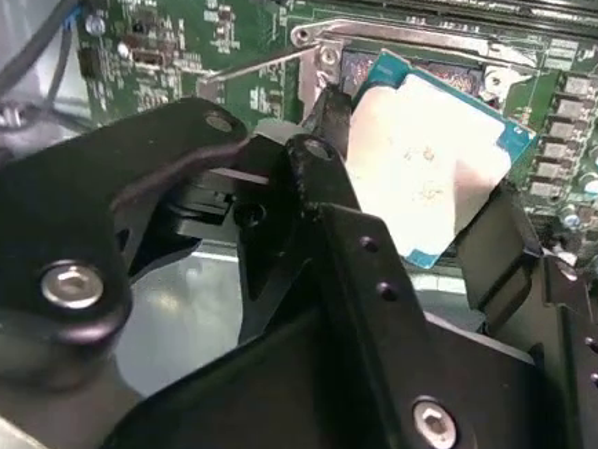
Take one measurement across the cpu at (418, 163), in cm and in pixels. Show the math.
Physical span ≈ 4.3 cm
Endpoints: (351, 120), (483, 205)
Span in the image = √((483 - 351)² + (205 - 120)²) = 157 px
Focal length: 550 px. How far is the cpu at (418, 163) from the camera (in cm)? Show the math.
Depth = focal length · physical span / span in the image = 550 · 4.3 / 157 = 15.1 cm
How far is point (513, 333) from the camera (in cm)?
11.1
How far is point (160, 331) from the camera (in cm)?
24.3
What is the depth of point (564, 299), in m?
0.109
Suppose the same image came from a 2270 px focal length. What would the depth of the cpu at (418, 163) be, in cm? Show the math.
Depth = focal length · physical span / span in the image = 2270 · 4.3 / 157 = 62.2 cm
